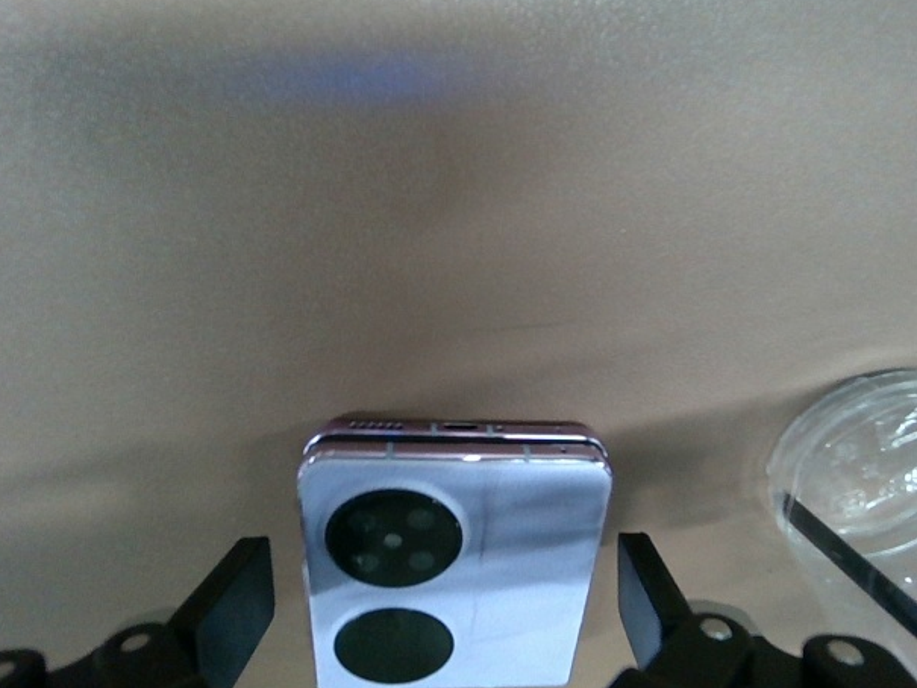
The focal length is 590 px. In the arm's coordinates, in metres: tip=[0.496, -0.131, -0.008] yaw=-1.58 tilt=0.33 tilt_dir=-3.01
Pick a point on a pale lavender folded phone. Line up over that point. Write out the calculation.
Pale lavender folded phone: at (453, 564)
Going straight down, the gripper lands at: (445, 544)
Offset right in the image: about 0.003 m
Offset up in the image: about 0.004 m
Image right, in the arm's axes = (cos(yaw), sin(yaw)) = (cos(-1.58), sin(-1.58)) = (-0.009, -1.000)
Image up, in the arm's axes = (-sin(yaw), cos(yaw)) = (1.000, -0.009)
Move = offset right * image right + offset up * image up = 0.003 * (-0.009, -1.000) + 0.004 * (1.000, -0.009) = (0.004, -0.003) m
New position = tip + move = (0.496, -0.131) + (0.004, -0.003) = (0.500, -0.134) m
Length of the move = sqrt(0.004^2 + (-0.003)^2) = 0.005 m
Lined up already (within 0.02 m)? 0.005 < 0.02, so yes
